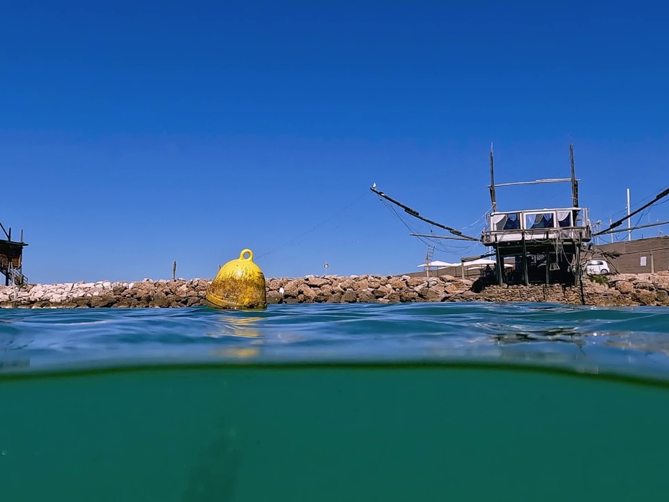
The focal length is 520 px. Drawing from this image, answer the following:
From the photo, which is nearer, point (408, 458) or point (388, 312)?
point (408, 458)

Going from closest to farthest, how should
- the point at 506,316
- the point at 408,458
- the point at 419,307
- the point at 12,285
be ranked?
1. the point at 408,458
2. the point at 506,316
3. the point at 419,307
4. the point at 12,285

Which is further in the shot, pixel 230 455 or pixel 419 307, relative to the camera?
pixel 419 307

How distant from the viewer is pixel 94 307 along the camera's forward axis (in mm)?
31539

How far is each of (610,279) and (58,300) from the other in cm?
3371

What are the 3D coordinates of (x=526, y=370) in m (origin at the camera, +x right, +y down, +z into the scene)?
(1.75, 1.09, 4.78)

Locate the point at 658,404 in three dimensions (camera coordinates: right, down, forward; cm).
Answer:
(263, 124, 428)

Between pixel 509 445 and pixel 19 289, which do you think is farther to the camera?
pixel 19 289

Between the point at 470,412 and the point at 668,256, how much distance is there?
32684 mm

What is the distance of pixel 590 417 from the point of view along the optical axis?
4.33 meters

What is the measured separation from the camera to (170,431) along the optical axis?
13.0ft

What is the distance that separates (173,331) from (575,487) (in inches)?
188

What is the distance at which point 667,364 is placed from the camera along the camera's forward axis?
4.69 m

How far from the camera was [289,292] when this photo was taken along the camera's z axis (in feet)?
103

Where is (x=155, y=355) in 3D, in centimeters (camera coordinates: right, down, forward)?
(-176, 103, 507)

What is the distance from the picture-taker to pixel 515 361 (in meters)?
4.92

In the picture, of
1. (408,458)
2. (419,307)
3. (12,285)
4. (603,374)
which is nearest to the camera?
(408,458)

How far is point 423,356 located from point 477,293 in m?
25.7

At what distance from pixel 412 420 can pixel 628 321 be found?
507 centimetres

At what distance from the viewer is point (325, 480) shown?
142 inches

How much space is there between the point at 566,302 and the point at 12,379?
1076 inches

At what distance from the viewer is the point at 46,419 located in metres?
4.14

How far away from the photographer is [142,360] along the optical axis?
4892mm
